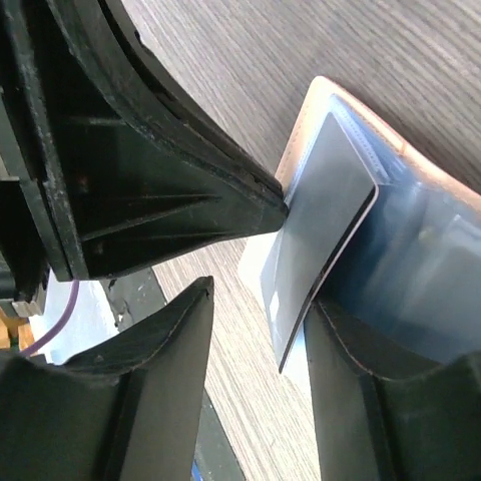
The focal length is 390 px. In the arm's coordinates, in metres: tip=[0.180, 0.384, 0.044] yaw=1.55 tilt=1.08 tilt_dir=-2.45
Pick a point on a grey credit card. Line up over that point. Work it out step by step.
Grey credit card: pixel (333, 192)
Where the gripper would land: (276, 283)
Offset right in the image ≈ 0.032 m
Offset up in the image ≈ 0.037 m
Image right, in the arm's axes = (cos(yaw), sin(yaw)) = (cos(1.55), sin(1.55)) = (0.021, 1.000)
Image up, in the arm's axes = (-sin(yaw), cos(yaw)) = (-1.000, 0.021)
Move = offset right * image right + offset up * image up = 0.032 * (0.021, 1.000) + 0.037 * (-1.000, 0.021) = (-0.036, 0.033) m
Goal = tip + move = (0.180, 0.384) + (-0.036, 0.033) = (0.144, 0.417) m
Distance to move = sqrt((-0.036)^2 + 0.033^2) = 0.049 m
Lined up before the move (within 0.02 m)? 0.049 >= 0.02, so no
